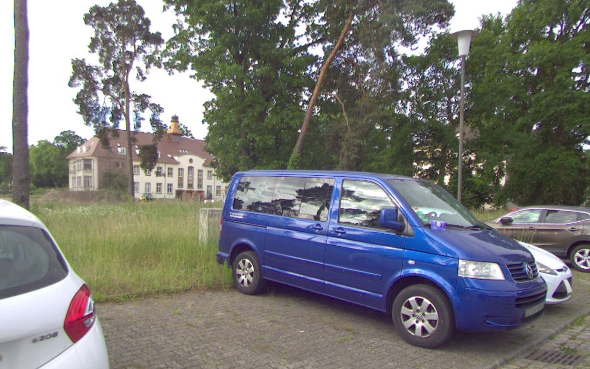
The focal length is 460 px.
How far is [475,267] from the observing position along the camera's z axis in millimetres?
4974

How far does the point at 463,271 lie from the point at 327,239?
1.75m

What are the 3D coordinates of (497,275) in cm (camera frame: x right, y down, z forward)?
(217, 95, 509)

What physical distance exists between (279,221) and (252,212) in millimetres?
655

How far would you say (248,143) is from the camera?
41.1 m

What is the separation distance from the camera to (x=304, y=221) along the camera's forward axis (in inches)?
252

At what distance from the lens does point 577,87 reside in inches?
1820

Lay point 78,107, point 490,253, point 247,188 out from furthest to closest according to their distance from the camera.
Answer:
1. point 78,107
2. point 247,188
3. point 490,253

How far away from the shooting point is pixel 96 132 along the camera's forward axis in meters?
46.3

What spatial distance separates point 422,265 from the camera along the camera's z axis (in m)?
5.18

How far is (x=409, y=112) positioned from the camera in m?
45.1

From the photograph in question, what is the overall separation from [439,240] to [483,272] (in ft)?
1.78

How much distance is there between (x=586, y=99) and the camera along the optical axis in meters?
44.6

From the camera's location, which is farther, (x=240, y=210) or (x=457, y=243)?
(x=240, y=210)

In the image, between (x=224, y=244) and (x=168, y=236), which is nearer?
(x=224, y=244)

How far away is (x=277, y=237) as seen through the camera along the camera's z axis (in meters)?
6.71

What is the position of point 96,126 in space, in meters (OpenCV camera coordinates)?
(-20.78, -5.90, 46.48)

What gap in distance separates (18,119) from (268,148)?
27565mm

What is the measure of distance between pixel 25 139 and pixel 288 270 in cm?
1102

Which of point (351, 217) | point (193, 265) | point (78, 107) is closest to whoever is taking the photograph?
point (351, 217)

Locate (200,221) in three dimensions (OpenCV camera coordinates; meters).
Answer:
(-1.79, 0.68, 8.45)

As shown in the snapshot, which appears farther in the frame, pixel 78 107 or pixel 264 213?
pixel 78 107

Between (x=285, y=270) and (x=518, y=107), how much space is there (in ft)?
171
